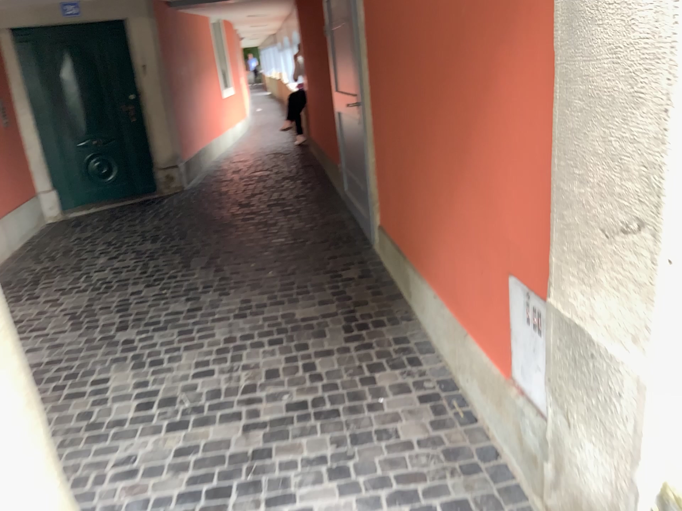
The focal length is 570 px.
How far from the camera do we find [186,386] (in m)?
2.71

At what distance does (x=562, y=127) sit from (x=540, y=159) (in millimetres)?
203

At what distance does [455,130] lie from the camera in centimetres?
206

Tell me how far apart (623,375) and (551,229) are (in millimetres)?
397

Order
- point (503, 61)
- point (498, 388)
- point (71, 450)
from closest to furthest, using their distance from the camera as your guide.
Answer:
point (503, 61) → point (498, 388) → point (71, 450)

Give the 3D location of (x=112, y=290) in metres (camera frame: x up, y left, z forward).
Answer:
(-0.24, 1.55, 3.95)

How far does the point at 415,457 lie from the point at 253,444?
65 centimetres

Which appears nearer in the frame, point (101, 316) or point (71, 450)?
point (71, 450)

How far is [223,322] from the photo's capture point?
10.9 feet

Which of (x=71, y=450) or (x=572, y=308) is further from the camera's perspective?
(x=71, y=450)

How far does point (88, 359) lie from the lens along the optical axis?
9.97ft

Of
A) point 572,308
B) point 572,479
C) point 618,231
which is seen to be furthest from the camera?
point 572,479

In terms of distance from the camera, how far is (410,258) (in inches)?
117

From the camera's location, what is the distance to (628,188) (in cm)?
109

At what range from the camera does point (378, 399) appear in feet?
8.10

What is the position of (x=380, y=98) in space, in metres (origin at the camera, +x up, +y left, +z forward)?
(0.85, -0.25, 3.08)

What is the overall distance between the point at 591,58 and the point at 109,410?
238 cm

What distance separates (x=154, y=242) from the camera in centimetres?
490

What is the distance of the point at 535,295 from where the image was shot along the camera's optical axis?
5.29 ft

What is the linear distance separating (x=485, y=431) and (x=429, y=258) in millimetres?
821

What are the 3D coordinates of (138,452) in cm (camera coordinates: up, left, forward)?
(-79, 79, 229)

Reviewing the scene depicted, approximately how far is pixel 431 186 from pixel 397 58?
670 mm

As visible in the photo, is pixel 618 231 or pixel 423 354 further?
pixel 423 354
